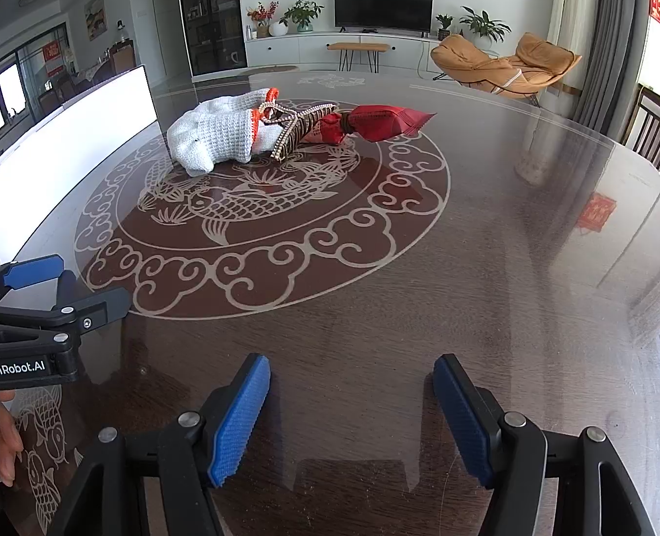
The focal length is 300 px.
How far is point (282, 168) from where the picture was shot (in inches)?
9.74

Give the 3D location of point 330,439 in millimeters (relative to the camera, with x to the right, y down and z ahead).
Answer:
(-1, 71, 109)

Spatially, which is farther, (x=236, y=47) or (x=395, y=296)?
(x=236, y=47)

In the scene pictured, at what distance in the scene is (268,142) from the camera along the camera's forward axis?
0.813ft

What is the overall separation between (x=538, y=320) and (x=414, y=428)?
9.5 centimetres

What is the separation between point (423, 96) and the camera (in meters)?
0.389

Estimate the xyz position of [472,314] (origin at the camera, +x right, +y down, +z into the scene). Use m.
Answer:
(0.075, 0.025, 0.144)

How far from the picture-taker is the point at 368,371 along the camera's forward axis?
129mm

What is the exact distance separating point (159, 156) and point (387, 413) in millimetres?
360

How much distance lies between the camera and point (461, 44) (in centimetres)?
146.0

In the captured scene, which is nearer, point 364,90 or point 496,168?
point 496,168

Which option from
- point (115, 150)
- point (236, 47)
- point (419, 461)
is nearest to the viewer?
point (419, 461)

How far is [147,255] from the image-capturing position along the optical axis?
189 mm

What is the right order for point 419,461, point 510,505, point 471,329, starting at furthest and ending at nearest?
point 471,329 → point 419,461 → point 510,505

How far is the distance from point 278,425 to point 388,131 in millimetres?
216

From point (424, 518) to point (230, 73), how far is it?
380.7 cm

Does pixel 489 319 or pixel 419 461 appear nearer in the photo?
pixel 419 461

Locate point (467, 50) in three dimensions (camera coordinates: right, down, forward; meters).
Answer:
(0.878, -1.466, 1.443)

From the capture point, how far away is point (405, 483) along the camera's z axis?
3.69 inches

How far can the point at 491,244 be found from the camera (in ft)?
0.585

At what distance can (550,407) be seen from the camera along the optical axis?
0.104 m

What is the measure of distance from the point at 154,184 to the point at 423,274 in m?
0.264

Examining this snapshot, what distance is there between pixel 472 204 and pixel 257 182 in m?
0.173
